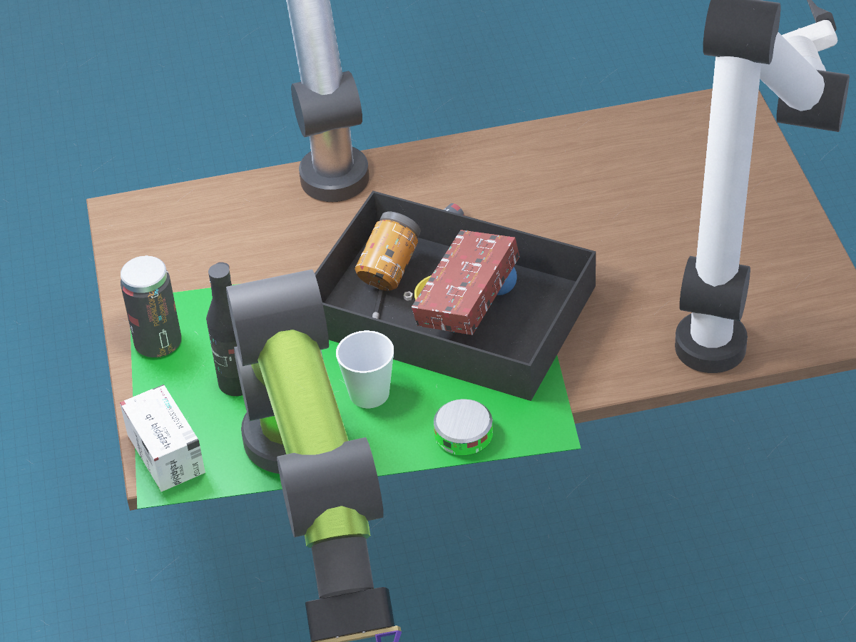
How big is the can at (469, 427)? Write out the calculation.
Actual size: about 8.4 cm
Endpoints: (434, 427), (492, 427)
Size in the image = 492 - 434 = 58 px
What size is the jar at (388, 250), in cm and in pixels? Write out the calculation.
Actual size: about 12.0 cm
Endpoints: (372, 286), (404, 215)
Size in the image = sqrt((404 - 372)^2 + (286 - 215)^2) = 78 px
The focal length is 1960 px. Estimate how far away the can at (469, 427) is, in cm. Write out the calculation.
Depth = focal length * actual size / size in the image = 1960 * 8.4 / 58 = 283.9 cm
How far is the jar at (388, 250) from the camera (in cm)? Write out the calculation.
Depth = focal length * actual size / size in the image = 1960 * 12.0 / 78 = 301.5 cm
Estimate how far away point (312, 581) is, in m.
3.462
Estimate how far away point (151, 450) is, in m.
2.753
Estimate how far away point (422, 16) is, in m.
4.614
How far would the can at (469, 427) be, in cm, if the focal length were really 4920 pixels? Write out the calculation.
Depth = focal length * actual size / size in the image = 4920 * 8.4 / 58 = 712.6 cm
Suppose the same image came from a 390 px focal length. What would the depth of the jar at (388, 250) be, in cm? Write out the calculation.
Depth = focal length * actual size / size in the image = 390 * 12.0 / 78 = 60.0 cm
